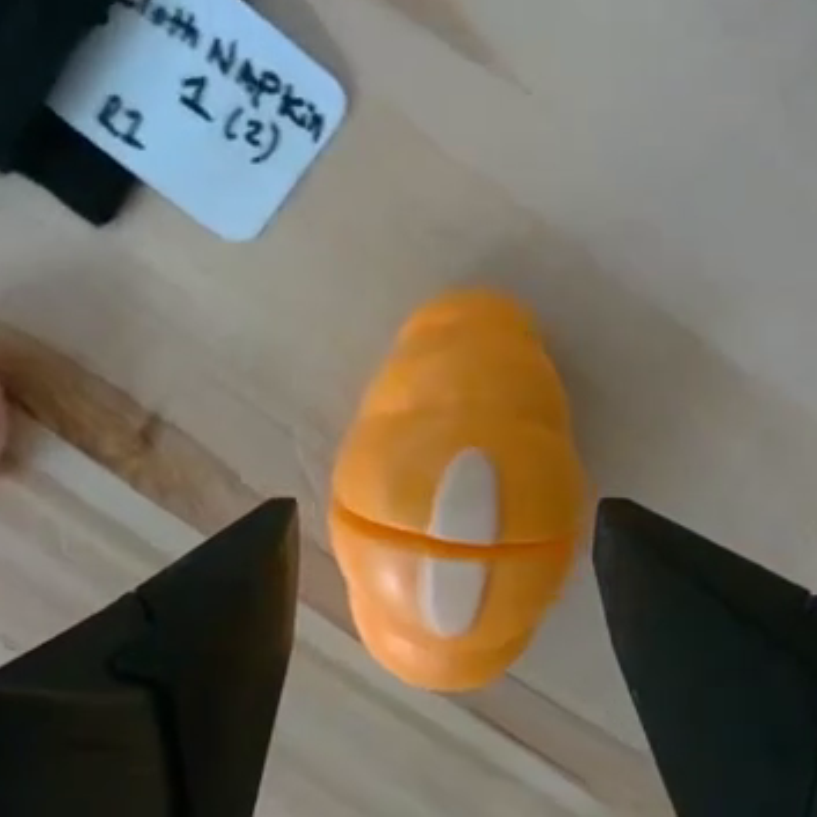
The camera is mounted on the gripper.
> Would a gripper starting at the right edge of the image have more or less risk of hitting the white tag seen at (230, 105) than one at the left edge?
less
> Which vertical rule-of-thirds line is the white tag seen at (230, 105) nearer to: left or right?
left
